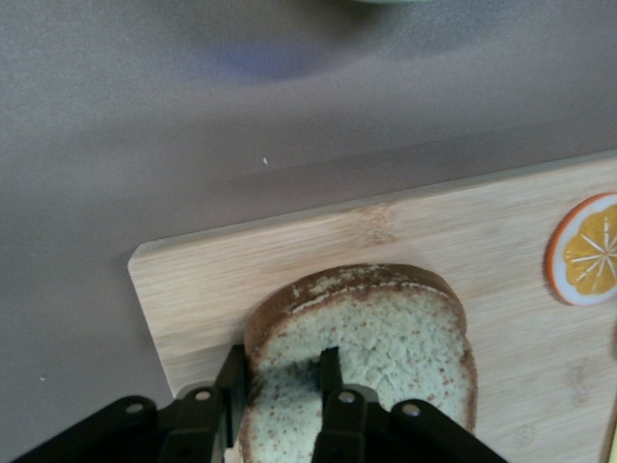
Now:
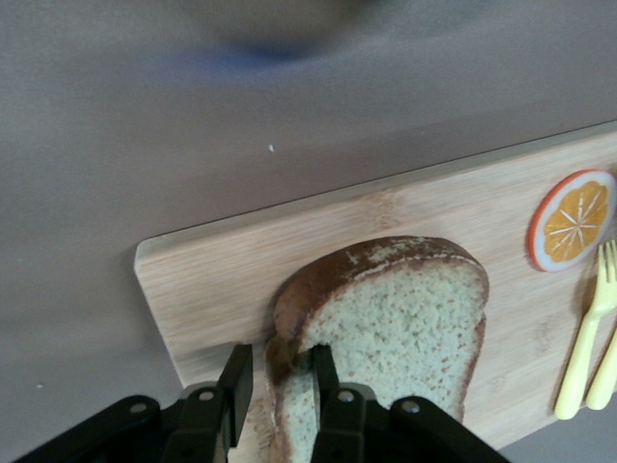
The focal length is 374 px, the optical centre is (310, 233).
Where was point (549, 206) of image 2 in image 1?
[568, 231]
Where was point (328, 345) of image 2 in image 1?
moved
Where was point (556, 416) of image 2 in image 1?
out of view
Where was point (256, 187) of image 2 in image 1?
[250, 198]
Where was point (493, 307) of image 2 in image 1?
[510, 341]
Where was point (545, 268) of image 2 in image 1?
[570, 301]
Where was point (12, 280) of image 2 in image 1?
[25, 272]
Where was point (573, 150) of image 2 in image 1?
[591, 171]
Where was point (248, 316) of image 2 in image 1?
[236, 325]
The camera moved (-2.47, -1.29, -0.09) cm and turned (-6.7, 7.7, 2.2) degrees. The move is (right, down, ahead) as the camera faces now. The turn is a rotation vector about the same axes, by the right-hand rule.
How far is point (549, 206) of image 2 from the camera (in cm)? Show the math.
Same point in image 1: (568, 231)
Lens distortion: small
Without the rotation = (568, 231) rotated by (6.7, -7.7, -2.2) degrees = (500, 181)
Shift in x = 500 - 549 = -49 px
Pixels from centre = 500 - 310 = 190 px
Depth = (focal length * move right - pixels from centre * move ahead) / shift = (374 * (-2.47) - 190 * (-0.09)) / (-49) = (-923.78 - (-17.1)) / (-49) = -906.68 / (-49) = 18.5 cm
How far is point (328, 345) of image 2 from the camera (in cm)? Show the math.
Same point in image 1: it moved, so can't triangulate
Depth by eye: about 14.7 cm
